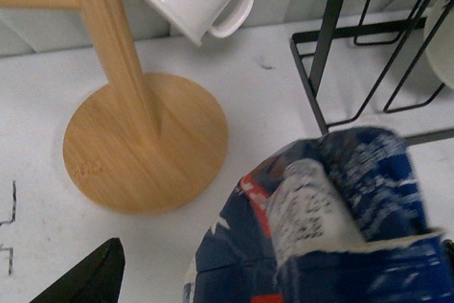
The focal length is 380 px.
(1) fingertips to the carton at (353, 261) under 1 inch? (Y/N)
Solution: N
